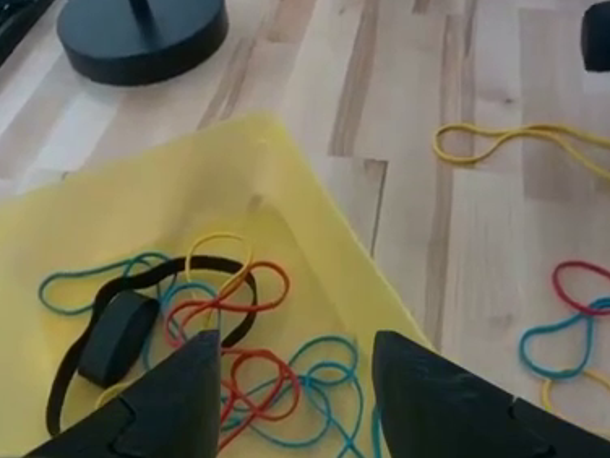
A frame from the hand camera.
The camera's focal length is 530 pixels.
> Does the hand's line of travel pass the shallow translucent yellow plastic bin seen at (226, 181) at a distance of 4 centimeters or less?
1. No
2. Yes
2
